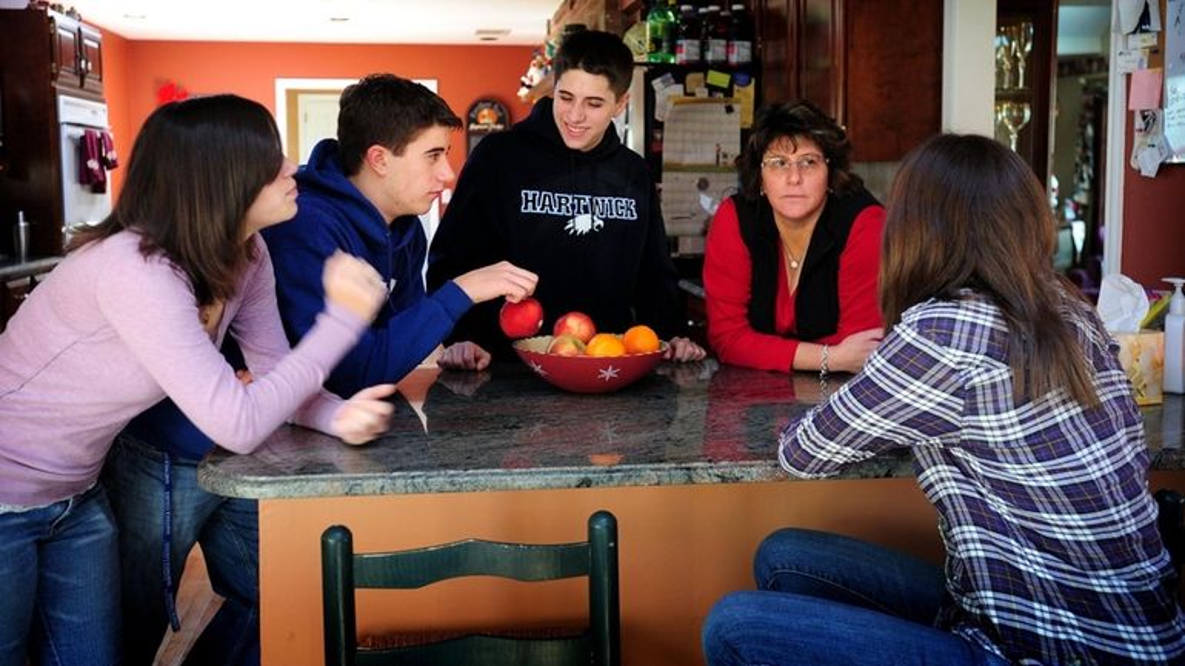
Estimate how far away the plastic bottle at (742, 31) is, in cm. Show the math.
Edges: (741, 3), (740, 67)
Physical span: about 25.3 cm
Span in pixels = sqrt((741 - 740)^2 + (67 - 3)^2) = 64 px
Focal length: about 1180 px
Depth = focal length * physical span / span in pixels = 1180 * 25.3 / 64 = 466.5 cm
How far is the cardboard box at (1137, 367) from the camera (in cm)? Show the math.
Edges: (1140, 331), (1140, 406)
Physical span: about 12.5 cm
Span in pixels = 406 - 331 = 75 px
Depth = focal length * physical span / span in pixels = 1180 * 12.5 / 75 = 196.7 cm
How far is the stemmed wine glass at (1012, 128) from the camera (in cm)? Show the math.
Edges: (1013, 100), (1013, 150)
Physical span: about 20.8 cm
Span in pixels = 150 - 100 = 50 px
Depth = focal length * physical span / span in pixels = 1180 * 20.8 / 50 = 490.9 cm
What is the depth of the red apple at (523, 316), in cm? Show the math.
Edges: (498, 318), (543, 318)
Physical span: about 8.3 cm
Span in pixels = 543 - 498 = 45 px
Depth = focal length * physical span / span in pixels = 1180 * 8.3 / 45 = 217.6 cm
